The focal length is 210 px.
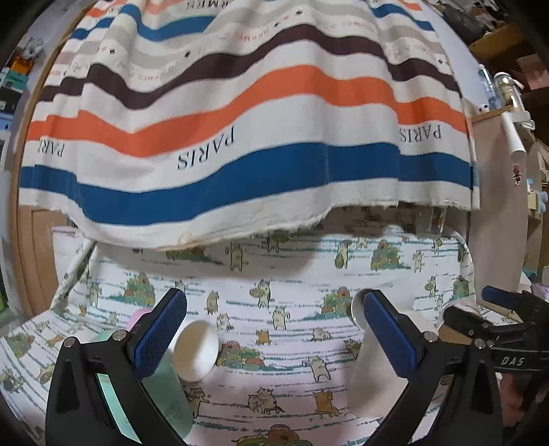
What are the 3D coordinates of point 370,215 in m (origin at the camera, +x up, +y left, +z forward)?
(0.037, -0.271, 0.547)

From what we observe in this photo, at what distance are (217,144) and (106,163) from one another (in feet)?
0.70

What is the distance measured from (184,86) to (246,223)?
292 mm

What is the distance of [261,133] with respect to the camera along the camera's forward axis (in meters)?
0.27

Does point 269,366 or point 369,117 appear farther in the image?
point 369,117

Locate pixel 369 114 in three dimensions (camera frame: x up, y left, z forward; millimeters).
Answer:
(206, -172, 312)

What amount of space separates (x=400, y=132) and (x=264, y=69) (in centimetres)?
34.3

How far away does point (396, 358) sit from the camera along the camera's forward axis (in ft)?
0.21

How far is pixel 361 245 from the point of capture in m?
0.39

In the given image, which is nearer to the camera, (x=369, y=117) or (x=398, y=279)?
(x=369, y=117)

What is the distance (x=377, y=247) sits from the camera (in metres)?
0.39

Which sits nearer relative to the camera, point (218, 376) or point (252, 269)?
point (218, 376)

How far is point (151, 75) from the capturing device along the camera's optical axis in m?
0.34

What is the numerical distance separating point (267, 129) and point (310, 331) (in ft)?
1.05

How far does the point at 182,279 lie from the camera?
0.36 meters

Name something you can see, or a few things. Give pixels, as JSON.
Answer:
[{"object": "green bottle", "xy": [168, 388]}]

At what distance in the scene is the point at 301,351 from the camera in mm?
266

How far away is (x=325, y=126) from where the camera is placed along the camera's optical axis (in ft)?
0.99
